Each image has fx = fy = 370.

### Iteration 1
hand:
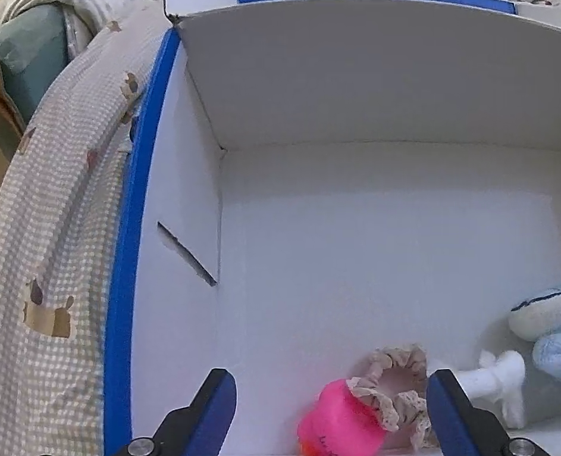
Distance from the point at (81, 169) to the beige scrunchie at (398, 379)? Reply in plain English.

Best guess: 0.334m.


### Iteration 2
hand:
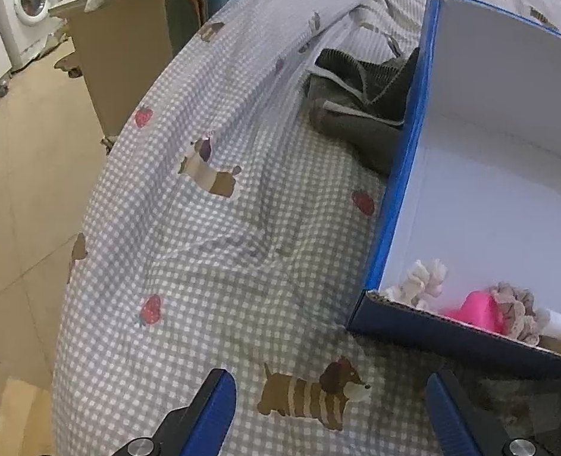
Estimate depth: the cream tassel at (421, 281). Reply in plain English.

The cream tassel at (421, 281) sits about 0.212m away.

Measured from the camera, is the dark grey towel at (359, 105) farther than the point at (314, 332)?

Yep.


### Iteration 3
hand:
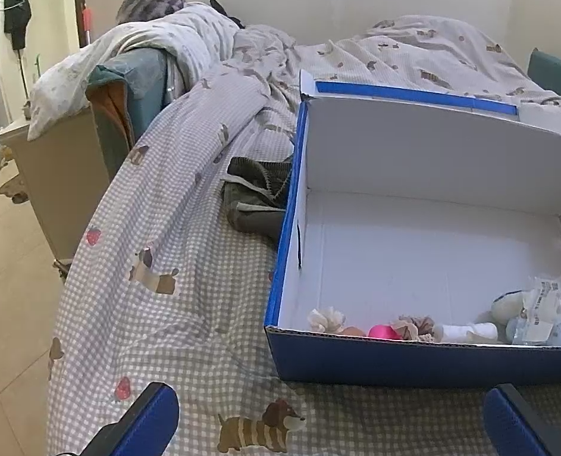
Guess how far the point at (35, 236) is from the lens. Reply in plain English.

The camera is 1.385m from the point at (35, 236).

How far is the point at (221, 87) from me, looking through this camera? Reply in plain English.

It's roughly 0.728m from the lens.

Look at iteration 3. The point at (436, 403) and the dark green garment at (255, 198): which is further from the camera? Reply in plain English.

The dark green garment at (255, 198), it's more distant.

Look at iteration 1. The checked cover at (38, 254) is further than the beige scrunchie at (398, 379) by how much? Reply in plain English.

Just about 0.097m.

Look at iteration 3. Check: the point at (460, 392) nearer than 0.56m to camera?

Yep.

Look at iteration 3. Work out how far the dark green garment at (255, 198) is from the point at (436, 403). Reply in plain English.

They're about 0.316m apart.

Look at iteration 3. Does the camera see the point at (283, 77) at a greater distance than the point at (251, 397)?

Yep.

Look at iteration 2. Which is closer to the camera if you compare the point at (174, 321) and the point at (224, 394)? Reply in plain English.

Closer: the point at (224, 394)

